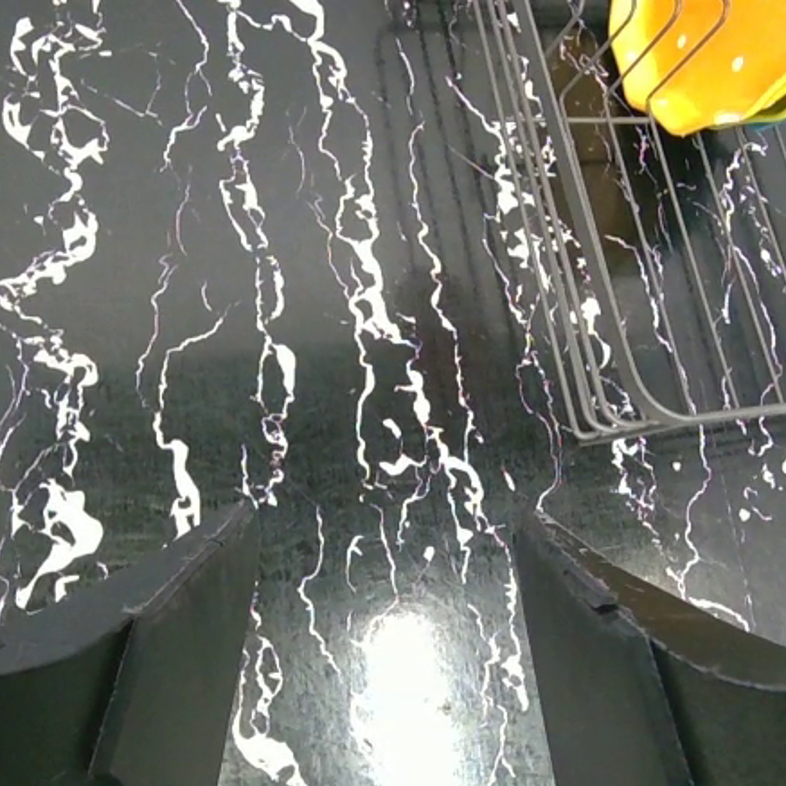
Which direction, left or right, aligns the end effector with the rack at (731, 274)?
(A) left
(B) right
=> (B) right
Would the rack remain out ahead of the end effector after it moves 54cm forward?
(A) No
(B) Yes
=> (A) No
